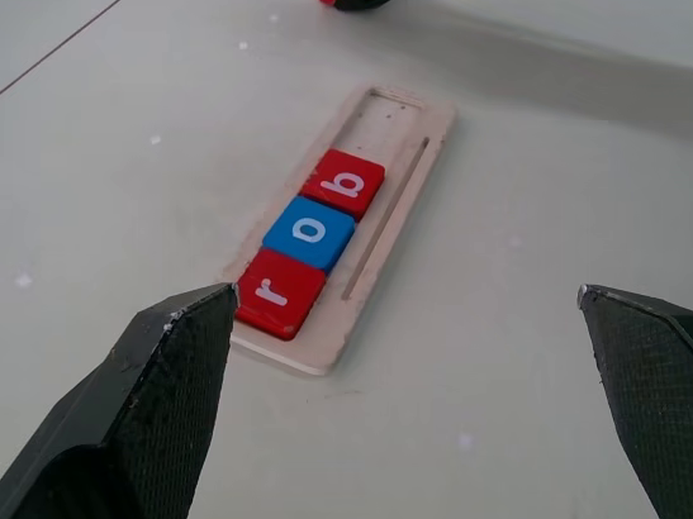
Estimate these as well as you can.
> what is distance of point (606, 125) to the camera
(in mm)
I'd say 275 millimetres.
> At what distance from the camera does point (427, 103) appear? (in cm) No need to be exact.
Estimated at 28 centimetres.
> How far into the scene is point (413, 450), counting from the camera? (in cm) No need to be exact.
It's about 17 centimetres away.
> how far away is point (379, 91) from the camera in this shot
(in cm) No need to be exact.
Looks like 28 centimetres.
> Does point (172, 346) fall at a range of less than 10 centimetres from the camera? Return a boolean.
true
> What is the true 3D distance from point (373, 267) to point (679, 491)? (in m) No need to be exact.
My estimate is 0.15 metres.
